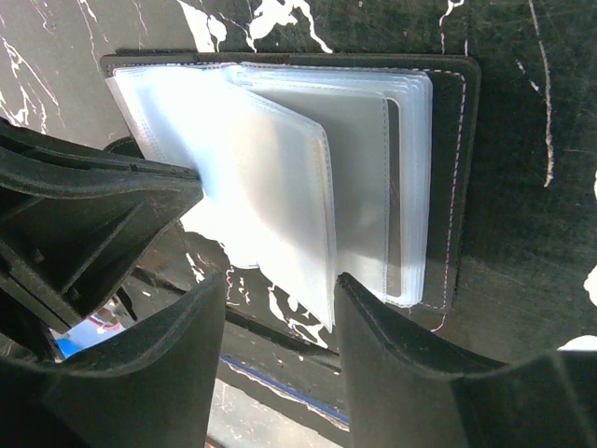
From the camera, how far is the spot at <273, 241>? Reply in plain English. The spot at <273, 241> sits about 19.0 centimeters away.
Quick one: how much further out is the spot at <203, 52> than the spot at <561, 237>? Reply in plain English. Something like 2.5 centimeters.
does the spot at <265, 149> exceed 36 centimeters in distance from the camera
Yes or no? No
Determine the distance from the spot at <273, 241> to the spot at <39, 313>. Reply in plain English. Around 9.8 centimeters, point to point.
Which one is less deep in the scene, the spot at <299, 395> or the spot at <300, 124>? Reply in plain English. It looks like the spot at <300, 124> is nearer.
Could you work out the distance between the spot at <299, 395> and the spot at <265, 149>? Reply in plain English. Estimated: 24.0 centimeters.
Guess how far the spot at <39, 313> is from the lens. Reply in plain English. Estimated at 13.9 centimeters.
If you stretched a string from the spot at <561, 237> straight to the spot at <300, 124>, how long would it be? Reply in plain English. Roughly 8.9 centimeters.
